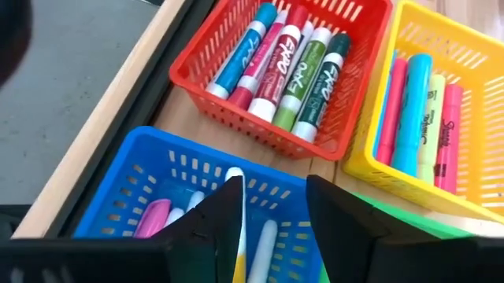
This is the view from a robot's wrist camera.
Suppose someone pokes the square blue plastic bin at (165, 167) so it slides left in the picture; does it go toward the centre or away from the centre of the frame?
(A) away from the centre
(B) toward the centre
(A) away from the centre
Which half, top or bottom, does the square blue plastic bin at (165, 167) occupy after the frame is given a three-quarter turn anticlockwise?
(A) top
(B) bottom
(A) top
